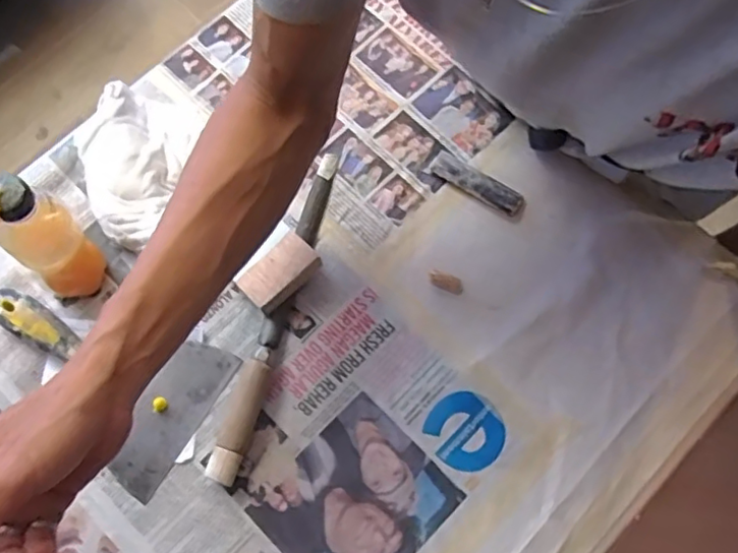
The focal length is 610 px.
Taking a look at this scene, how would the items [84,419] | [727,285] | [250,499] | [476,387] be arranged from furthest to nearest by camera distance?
[727,285] → [476,387] → [250,499] → [84,419]

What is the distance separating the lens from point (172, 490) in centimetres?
49.5

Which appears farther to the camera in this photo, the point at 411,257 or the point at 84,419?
the point at 411,257

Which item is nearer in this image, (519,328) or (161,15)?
(519,328)

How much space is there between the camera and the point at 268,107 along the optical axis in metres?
0.421

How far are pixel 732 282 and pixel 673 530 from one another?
0.246 meters

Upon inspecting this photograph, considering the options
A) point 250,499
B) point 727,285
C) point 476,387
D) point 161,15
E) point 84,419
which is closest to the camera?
point 84,419

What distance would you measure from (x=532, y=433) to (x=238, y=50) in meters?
0.477

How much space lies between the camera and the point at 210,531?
49.0cm

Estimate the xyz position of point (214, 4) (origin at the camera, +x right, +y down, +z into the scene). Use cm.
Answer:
(-45.5, -78.7, 176.5)

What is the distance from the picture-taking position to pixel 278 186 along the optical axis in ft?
1.411

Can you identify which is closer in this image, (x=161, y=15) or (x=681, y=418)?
(x=681, y=418)

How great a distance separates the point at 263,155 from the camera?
0.418m

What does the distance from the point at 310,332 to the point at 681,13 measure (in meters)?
0.388

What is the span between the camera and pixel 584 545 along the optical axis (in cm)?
52.5

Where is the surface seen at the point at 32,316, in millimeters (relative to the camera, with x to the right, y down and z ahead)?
(-293, 35, 498)

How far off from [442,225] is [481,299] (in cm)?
8.2

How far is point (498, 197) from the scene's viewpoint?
60.8 centimetres

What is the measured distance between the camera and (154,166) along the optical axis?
549mm

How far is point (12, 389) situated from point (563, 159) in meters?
0.560

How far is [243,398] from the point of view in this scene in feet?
1.651

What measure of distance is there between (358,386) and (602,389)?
21.8 cm

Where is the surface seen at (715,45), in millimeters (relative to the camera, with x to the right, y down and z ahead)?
(116, -78, 227)
